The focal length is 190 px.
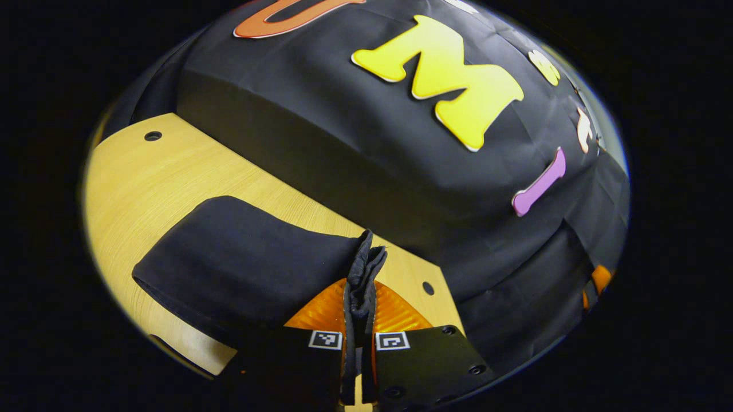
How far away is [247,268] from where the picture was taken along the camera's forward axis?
136 millimetres

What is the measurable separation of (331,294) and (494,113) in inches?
17.52

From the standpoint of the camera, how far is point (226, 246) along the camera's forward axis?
14.0cm

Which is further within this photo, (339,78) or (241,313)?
(339,78)

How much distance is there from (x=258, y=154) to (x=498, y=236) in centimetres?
65.5

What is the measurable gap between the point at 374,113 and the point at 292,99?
15.1 cm

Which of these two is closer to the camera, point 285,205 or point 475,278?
point 285,205

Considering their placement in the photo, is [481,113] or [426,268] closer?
[481,113]

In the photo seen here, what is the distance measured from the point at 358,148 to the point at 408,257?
0.335 m

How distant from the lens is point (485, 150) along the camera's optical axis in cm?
31.7

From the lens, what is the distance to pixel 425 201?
390mm

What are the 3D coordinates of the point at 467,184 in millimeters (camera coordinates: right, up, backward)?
(229, 62, -361)

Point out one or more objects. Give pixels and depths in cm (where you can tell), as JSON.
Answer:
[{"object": "jeans", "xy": [240, 263], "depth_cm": 13.5}, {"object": "wooden counter", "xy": [149, 178]}]

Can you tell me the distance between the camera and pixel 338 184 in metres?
0.378

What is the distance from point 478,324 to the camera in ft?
1.786

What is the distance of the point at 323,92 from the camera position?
0.250 m

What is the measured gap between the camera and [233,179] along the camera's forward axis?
31.4 centimetres

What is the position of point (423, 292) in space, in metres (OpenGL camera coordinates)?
(0.140, -0.229, -0.382)
